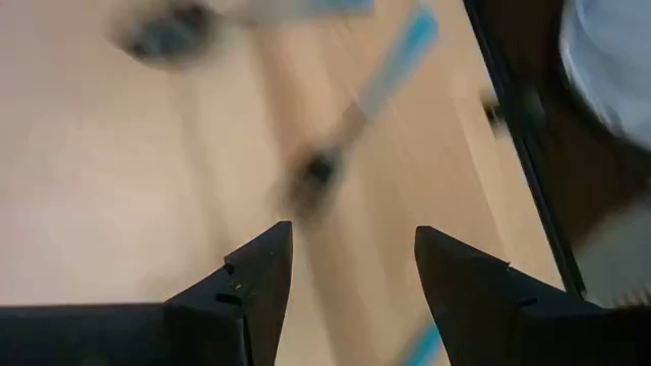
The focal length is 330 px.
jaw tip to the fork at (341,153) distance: 4.1 inches.
